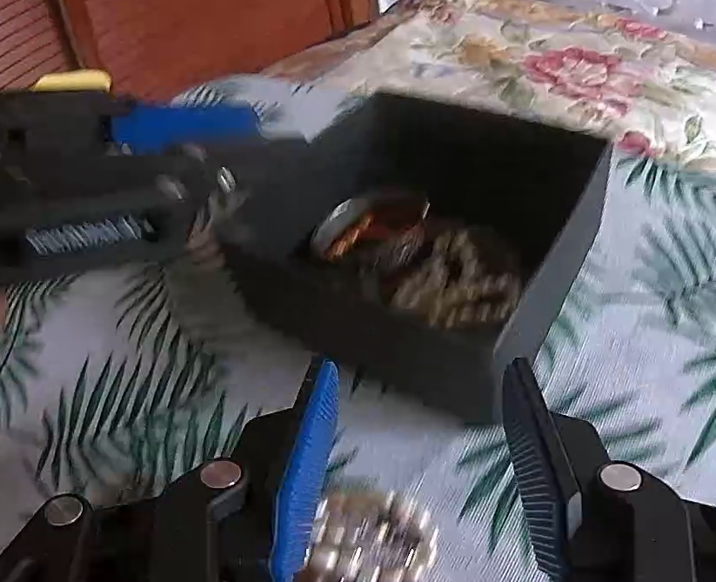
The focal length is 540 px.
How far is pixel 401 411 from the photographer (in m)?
0.203

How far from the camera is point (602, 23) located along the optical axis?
43.09 inches

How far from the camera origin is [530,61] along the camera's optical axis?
101.4cm

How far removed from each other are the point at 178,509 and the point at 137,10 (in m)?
1.016

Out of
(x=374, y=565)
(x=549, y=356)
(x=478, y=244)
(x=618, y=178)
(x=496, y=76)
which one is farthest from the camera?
(x=496, y=76)

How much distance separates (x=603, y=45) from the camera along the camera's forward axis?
1040 millimetres

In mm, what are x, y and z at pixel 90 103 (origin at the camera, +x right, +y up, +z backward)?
(-102, 67, -174)

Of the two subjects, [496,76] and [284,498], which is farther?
[496,76]

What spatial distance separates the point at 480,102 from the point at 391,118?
0.707 m

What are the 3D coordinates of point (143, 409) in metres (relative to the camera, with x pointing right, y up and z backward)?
(-0.097, -0.054, -0.225)

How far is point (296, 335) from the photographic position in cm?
23.1

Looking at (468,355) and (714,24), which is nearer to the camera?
(468,355)

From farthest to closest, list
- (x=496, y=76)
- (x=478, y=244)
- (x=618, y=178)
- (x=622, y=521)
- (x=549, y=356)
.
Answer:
(x=496, y=76)
(x=618, y=178)
(x=478, y=244)
(x=549, y=356)
(x=622, y=521)

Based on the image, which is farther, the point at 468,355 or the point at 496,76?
the point at 496,76

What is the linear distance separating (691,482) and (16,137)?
0.262 metres

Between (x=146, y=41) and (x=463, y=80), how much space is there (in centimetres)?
62.3

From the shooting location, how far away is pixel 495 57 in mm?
1034

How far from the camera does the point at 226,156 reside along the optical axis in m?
0.156

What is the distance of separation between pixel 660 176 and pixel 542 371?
15.6 cm

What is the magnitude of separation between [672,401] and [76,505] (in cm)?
19.7

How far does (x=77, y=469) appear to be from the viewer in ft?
0.678

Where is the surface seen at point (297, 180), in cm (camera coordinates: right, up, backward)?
(-2.8, 5.0, -24.3)

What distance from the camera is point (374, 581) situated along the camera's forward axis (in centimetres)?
14.2
